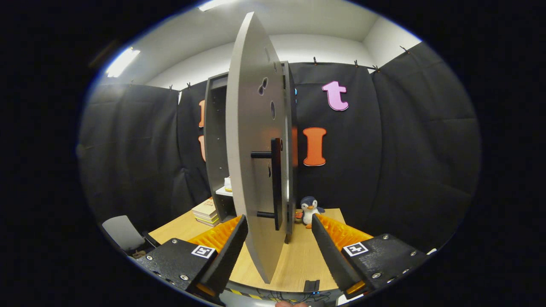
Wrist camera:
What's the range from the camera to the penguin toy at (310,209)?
688 millimeters
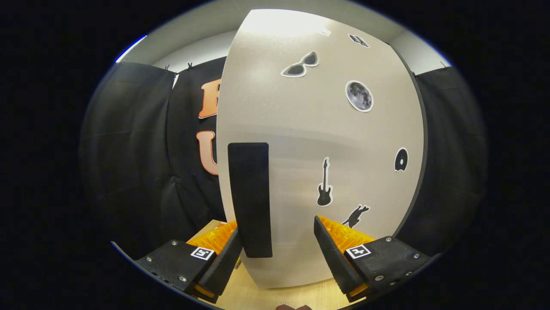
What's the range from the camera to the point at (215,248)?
81 millimeters
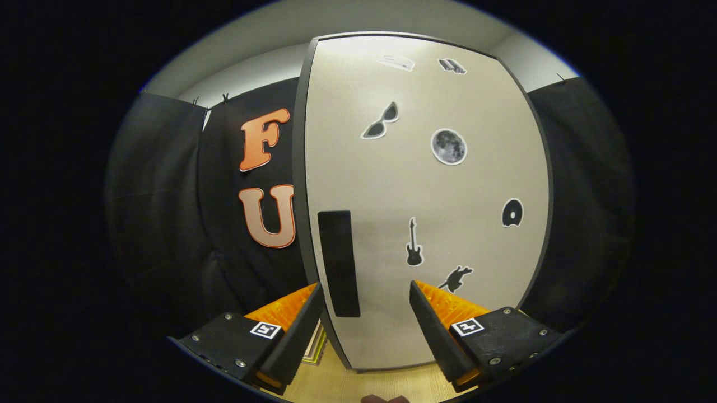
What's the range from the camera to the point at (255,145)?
664 millimeters
